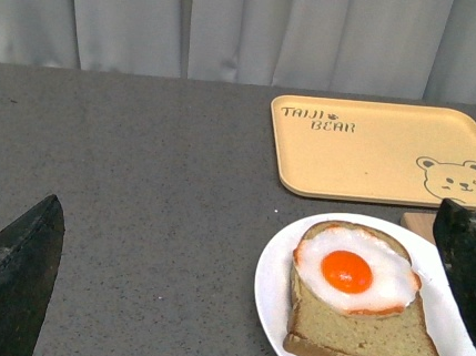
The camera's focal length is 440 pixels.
- Which direction, left or right, aligns the end effector with the plate at x=272, y=303?
- It's right for the plate at x=272, y=303.
- What's the vertical misalignment between the gripper heading and the plate at x=272, y=303, seen in the wrist cam?
- The plate at x=272, y=303 is 23.8 cm down.
- How much farther forward along the approach axis is the plate at x=272, y=303 than the fingertips?
- I'd say 16.5 cm.
